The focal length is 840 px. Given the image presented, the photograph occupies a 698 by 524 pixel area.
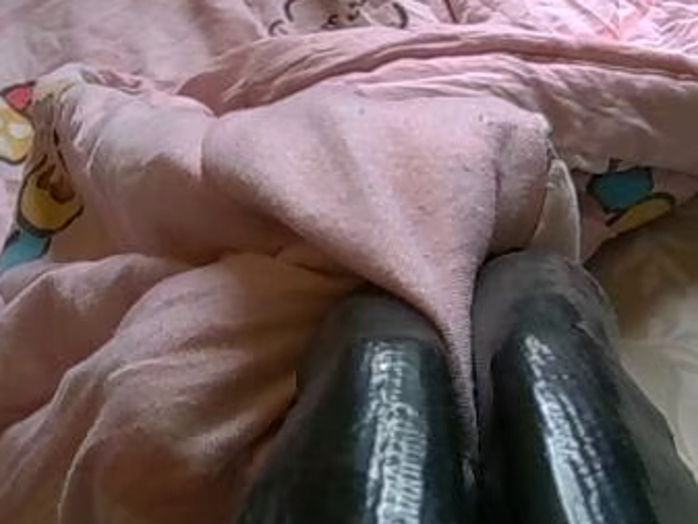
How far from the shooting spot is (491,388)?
2.60 inches

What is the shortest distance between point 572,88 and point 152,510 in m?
0.33

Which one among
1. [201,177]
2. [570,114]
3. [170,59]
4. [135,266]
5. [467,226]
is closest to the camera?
[467,226]

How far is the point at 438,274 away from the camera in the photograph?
3.09 inches

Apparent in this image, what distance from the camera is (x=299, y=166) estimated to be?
0.10m

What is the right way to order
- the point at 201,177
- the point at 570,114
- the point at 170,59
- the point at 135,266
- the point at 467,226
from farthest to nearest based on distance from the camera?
the point at 170,59, the point at 570,114, the point at 135,266, the point at 201,177, the point at 467,226

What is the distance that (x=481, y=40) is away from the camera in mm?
396

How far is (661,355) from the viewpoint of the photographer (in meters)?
0.39

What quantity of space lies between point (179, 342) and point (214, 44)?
0.52m

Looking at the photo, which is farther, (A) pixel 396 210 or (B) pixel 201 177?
(B) pixel 201 177

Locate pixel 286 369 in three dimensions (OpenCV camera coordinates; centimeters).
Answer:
(-0.7, 1.2, 9.2)

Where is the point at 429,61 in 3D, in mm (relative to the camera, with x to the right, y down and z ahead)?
(38, -95, 390)

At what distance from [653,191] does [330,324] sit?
0.38m

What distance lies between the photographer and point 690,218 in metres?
0.45

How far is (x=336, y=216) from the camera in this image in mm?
86

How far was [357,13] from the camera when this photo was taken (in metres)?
0.55

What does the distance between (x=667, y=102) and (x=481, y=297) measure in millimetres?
358

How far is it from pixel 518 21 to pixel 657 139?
0.15 m

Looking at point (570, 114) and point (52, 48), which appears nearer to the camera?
point (570, 114)

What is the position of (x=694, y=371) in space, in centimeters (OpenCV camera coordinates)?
(16.5, 5.3, 38.5)

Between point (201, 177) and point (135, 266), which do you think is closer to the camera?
point (201, 177)

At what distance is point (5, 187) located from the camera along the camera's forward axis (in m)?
0.49
